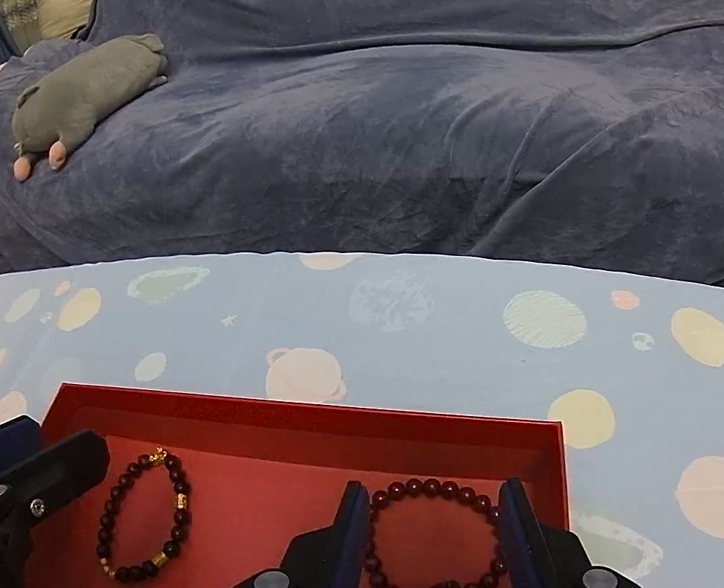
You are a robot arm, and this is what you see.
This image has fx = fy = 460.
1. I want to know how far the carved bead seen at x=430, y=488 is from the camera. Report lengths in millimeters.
182 mm
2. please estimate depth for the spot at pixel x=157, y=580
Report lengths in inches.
6.6 in
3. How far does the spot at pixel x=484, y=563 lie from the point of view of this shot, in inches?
6.2 in
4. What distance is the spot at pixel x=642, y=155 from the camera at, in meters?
0.585 m
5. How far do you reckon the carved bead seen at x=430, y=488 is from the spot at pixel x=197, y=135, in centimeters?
74.7 cm
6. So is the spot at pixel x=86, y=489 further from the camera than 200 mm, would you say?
No
